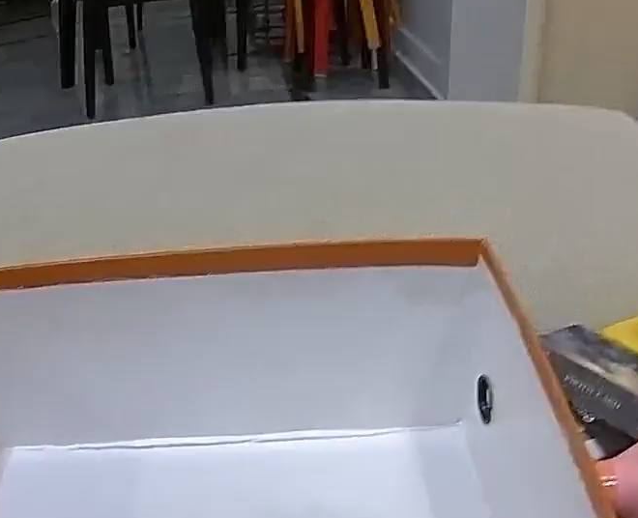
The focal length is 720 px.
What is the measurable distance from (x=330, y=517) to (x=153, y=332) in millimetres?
122

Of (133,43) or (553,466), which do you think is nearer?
(553,466)

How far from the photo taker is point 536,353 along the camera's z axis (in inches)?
10.08

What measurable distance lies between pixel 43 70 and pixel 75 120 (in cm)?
92.6

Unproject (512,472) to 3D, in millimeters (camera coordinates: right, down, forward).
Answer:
(81, 87, 281)

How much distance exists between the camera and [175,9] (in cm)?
355.2

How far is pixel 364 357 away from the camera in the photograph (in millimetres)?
340

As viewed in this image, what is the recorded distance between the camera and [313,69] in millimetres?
2243

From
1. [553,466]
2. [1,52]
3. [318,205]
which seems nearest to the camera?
[553,466]

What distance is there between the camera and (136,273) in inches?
12.27

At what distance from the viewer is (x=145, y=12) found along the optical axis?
351.1cm

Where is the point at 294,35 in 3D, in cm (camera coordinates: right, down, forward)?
(-8.5, -75.7, 233.6)

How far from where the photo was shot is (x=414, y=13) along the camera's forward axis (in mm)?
2123

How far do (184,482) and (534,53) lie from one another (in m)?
1.749

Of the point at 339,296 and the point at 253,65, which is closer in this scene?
the point at 339,296

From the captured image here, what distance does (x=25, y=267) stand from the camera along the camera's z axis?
12.20 inches

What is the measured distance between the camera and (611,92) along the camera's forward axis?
193.5cm

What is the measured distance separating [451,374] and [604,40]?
5.933 feet

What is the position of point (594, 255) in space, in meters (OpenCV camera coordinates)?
(0.182, -0.007, 0.452)

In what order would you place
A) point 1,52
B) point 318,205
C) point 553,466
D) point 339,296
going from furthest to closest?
point 1,52 > point 318,205 > point 339,296 > point 553,466

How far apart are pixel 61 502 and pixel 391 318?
0.194 metres

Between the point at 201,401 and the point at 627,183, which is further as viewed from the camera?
the point at 627,183

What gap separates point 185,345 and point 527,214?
0.256 meters
